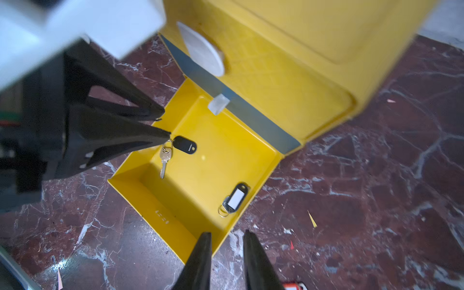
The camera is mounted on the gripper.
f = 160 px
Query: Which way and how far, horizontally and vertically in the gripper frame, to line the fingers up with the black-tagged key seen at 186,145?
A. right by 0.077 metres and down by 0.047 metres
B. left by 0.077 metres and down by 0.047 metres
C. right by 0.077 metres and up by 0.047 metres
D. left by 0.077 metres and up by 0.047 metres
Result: B
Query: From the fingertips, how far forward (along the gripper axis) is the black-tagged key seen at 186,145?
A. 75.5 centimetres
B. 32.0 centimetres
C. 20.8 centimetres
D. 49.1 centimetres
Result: C
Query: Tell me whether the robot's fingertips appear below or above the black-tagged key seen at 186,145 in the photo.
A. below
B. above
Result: A
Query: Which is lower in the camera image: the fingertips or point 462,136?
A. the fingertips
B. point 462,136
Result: A
